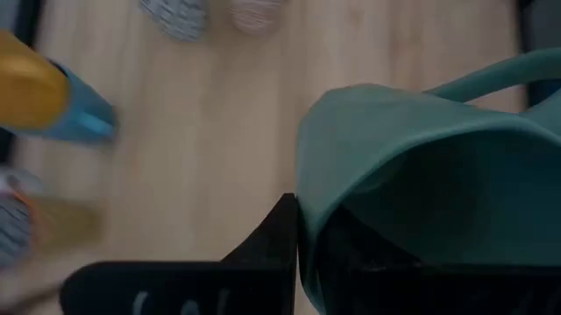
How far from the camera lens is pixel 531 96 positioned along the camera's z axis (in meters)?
0.424

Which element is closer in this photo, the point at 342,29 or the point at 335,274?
the point at 335,274

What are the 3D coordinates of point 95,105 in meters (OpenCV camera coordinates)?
(-0.224, -0.065, 0.336)

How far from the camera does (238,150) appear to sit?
0.352 meters

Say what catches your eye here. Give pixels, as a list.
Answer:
- handle [492,74]

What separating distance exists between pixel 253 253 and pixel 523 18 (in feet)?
1.979

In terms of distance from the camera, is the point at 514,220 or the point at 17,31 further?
the point at 17,31

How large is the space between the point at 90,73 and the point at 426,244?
46.9 cm

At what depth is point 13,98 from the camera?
0.246 meters

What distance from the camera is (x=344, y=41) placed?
1.411ft

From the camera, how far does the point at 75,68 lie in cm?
40.6

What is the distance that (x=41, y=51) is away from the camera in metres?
0.409

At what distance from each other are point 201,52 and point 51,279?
1.144 ft

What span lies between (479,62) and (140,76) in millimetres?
493

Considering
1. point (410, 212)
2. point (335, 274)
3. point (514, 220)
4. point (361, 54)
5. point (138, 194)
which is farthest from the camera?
point (361, 54)

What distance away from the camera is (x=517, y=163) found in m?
0.110

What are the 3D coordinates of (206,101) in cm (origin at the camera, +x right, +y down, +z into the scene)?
(-9.7, -7.4, 36.2)

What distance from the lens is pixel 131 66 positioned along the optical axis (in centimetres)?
40.9
